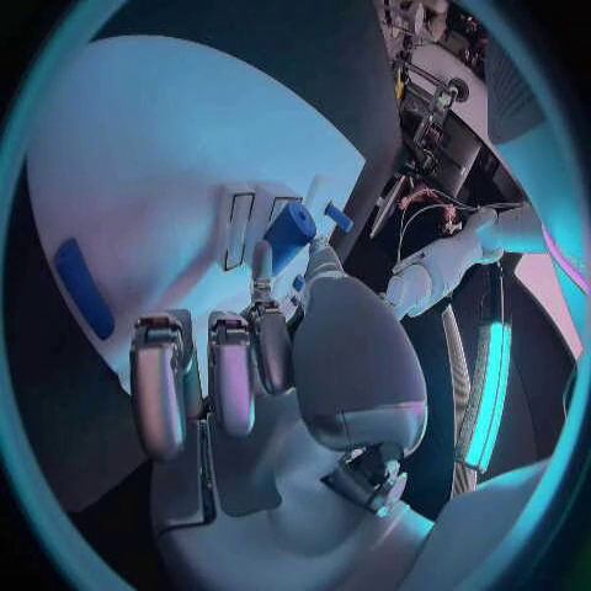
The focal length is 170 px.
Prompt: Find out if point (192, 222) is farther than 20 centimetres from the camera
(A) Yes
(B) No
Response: B

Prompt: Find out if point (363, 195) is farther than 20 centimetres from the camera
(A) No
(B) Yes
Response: B

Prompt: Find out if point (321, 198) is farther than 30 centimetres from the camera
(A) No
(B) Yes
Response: A

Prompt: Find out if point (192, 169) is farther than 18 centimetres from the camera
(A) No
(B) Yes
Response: A

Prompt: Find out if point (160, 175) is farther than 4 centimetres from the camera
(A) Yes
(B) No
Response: A

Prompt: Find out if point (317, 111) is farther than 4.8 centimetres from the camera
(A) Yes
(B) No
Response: A

